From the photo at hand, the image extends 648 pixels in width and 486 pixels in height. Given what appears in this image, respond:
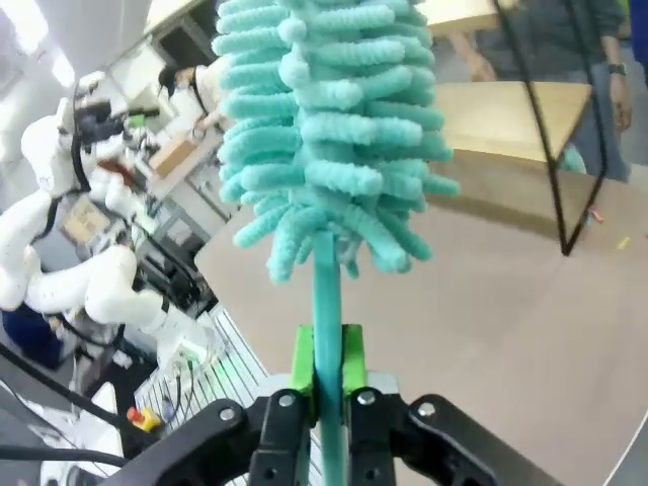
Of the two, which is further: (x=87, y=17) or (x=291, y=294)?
(x=87, y=17)

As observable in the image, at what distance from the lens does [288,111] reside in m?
0.10

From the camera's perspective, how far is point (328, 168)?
9.4 centimetres

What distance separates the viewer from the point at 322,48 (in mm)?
90

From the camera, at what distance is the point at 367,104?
0.10 m

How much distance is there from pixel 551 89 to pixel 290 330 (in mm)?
617

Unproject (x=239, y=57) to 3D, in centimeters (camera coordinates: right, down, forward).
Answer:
(-2.6, -6.1, 10.2)

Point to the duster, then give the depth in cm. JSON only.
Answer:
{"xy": [329, 122], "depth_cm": 9.1}

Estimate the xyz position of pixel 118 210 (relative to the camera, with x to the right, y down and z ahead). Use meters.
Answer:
(-1.409, -0.283, 2.244)

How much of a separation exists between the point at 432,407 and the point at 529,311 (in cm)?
42.4

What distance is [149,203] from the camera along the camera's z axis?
265.6 centimetres

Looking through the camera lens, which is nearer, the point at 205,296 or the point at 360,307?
the point at 360,307

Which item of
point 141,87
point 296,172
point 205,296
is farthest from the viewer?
point 141,87

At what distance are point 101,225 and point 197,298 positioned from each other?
125.0 cm

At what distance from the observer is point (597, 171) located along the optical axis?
19.54 inches

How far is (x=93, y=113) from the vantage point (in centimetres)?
60.2

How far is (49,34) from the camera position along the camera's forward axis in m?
2.19

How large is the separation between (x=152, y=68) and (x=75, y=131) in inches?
233.50
